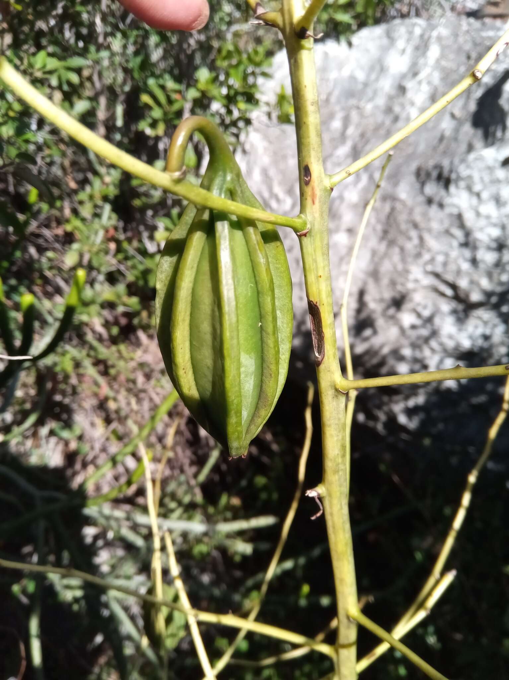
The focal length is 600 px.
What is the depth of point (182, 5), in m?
0.168
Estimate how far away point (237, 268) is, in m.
0.109
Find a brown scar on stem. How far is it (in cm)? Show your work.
Location: (317, 332)
Edge pixels: (311, 300), (320, 364)
Apparent size = sqrt((320 - 311)^2 + (364 - 300)^2) = 65 px
True size ≈ 1.2 cm
Depth = focal length * true size / apparent size = 600 * 1.2 / 65 = 11.1 cm
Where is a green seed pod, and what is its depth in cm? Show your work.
Location: (225, 314)
Edge pixels: (210, 157), (233, 455)
Apparent size = sqrt((233 - 210)^2 + (455 - 157)^2) = 299 px
True size ≈ 5.7 cm
Depth = focal length * true size / apparent size = 600 * 5.7 / 299 = 11.4 cm
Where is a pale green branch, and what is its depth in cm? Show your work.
Location: (344, 306)
Edge pixels: (347, 461), (391, 151)
Apparent size = sqrt((391 - 347)^2 + (461 - 151)^2) = 313 px
True size ≈ 7.4 cm
Depth = focal length * true size / apparent size = 600 * 7.4 / 313 = 14.2 cm
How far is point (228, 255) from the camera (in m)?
0.108
